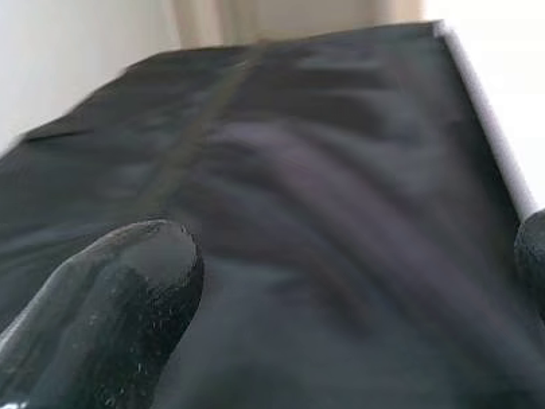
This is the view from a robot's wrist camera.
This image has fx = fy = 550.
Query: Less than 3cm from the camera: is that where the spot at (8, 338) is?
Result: No.
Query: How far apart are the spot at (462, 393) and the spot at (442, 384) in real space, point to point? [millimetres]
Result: 6mm.
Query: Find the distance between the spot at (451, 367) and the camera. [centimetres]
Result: 13.9cm.
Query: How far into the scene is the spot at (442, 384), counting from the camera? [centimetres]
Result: 13.5cm.
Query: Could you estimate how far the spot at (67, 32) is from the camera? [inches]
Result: 34.1in.
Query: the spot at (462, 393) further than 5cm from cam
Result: Yes.
